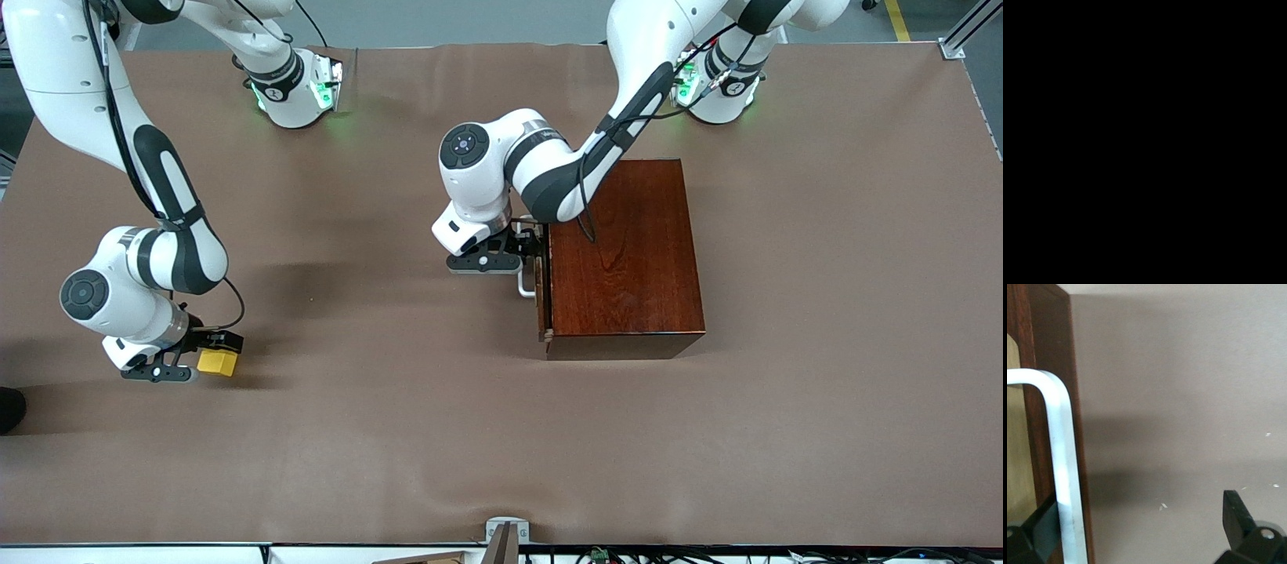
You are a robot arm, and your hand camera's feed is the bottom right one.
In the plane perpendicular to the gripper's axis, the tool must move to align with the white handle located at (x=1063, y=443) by 3.8 centimetres left and 4.7 centimetres up.
